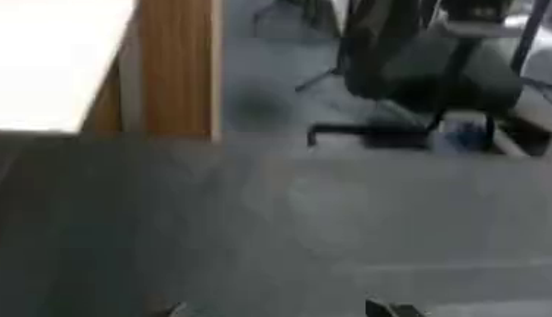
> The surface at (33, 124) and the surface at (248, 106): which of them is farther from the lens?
The surface at (248, 106).
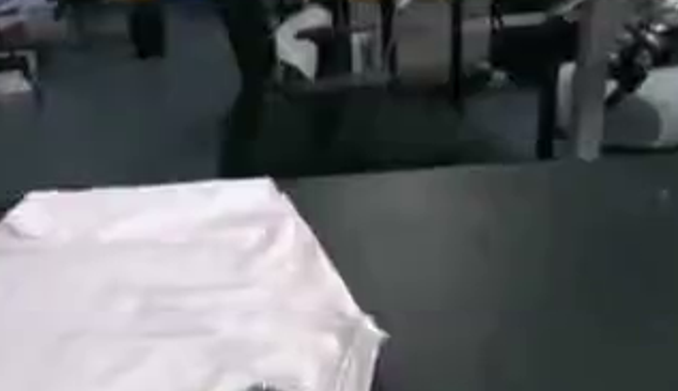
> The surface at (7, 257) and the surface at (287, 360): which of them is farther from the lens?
The surface at (7, 257).
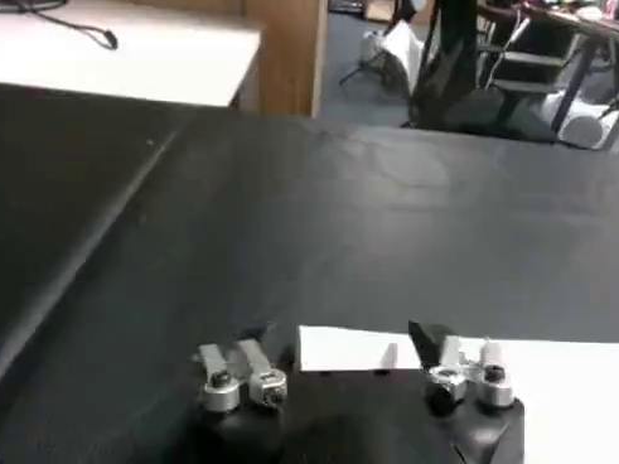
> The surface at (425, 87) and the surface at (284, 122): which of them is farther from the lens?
The surface at (425, 87).
